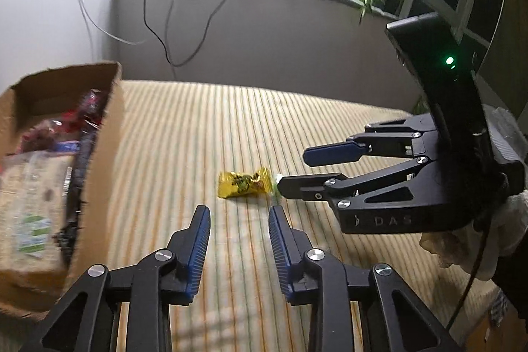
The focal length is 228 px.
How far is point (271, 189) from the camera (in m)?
0.201
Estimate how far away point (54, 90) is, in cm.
21.3
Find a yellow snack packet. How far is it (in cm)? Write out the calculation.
Location: (242, 184)
Edges: (217, 184), (274, 180)
Size in the image = sqrt((274 - 217)^2 + (184 - 180)^2) = 57 px
Physical size: about 5.1 cm
Distance = focal length * physical size / size in the image = 228 * 5.1 / 57 = 20.4 cm
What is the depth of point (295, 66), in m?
0.645
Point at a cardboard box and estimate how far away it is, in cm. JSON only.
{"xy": [103, 144], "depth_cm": 14.8}
